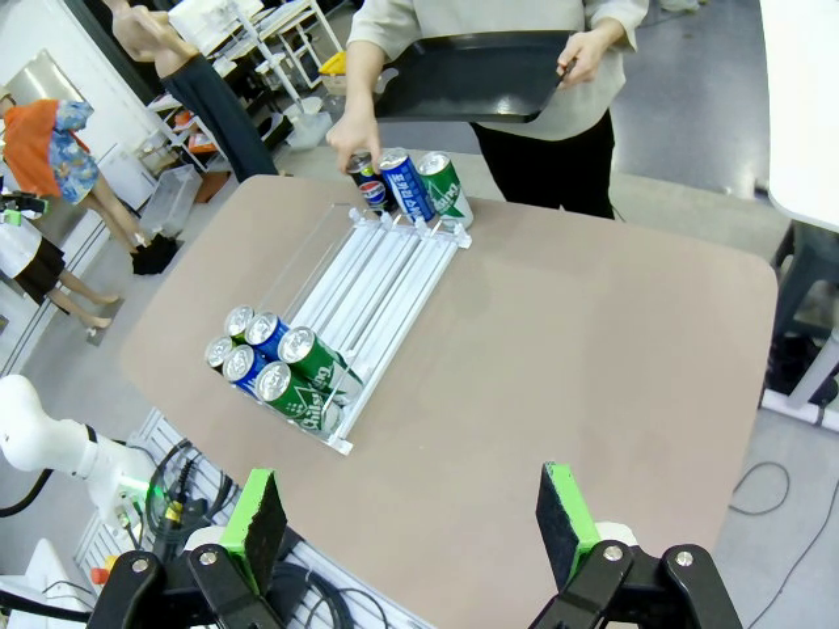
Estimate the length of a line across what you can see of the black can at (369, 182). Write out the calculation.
Real span ≈ 11.4 cm
Edges: (354, 155), (386, 211)
Span in the image = √((386 − 354)² + (211 − 155)²) = 64 px
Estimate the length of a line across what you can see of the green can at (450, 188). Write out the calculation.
Real span ≈ 5.0 cm
Edges: (431, 198), (461, 184)
Span in the image = √((461 − 431)² + (198 − 184)²) = 33 px
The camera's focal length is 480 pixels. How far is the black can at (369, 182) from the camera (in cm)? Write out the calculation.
Depth = focal length × real span / span in the image = 480 × 11.4 / 64 = 85.5 cm
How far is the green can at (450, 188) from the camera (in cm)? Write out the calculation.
Depth = focal length × real span / span in the image = 480 × 5.0 / 33 = 72.7 cm
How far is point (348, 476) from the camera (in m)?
0.607
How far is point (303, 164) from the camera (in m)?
2.795
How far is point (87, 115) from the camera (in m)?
2.068
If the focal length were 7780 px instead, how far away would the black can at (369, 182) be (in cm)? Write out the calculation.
Depth = focal length × real span / span in the image = 7780 × 11.4 / 64 = 1385.8 cm
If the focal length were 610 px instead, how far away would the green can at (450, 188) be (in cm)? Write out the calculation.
Depth = focal length × real span / span in the image = 610 × 5.0 / 33 = 92.4 cm
